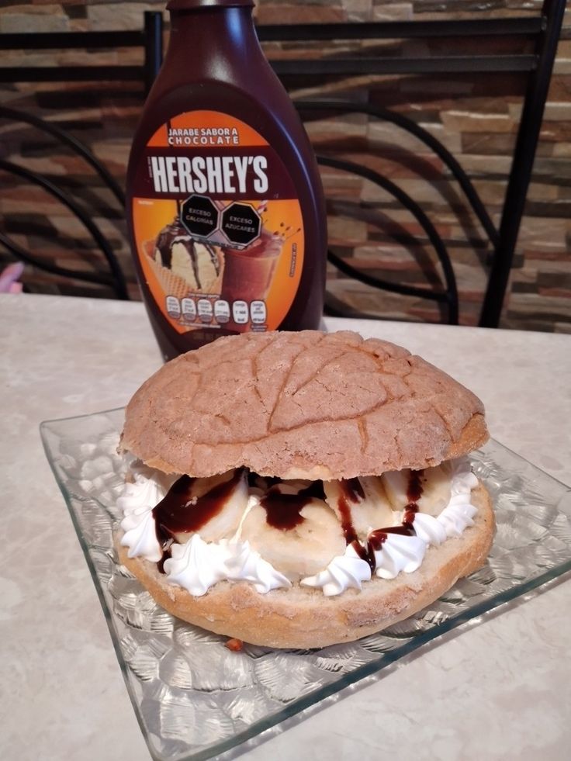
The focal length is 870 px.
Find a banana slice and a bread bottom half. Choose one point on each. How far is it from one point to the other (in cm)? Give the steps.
Banana slice: pixel (294, 534), depth ~ 29.3 cm
Bread bottom half: pixel (316, 608), depth ~ 27.8 cm
Offset across the image ~ 2.2 cm
Depth offset = 29.3 - 27.8 = 1.5 cm
Total distance = sqrt(offset across the image**2 + depth offset**2) = sqrt(2.2**2 + 1.5**2) = 2.7 cm
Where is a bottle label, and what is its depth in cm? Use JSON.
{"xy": [217, 226], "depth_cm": 42.0}
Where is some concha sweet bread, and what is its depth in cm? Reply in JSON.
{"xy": [300, 486], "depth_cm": 31.1}
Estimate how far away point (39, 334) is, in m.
0.523
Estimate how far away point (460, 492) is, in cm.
32.2
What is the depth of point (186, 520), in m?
0.301
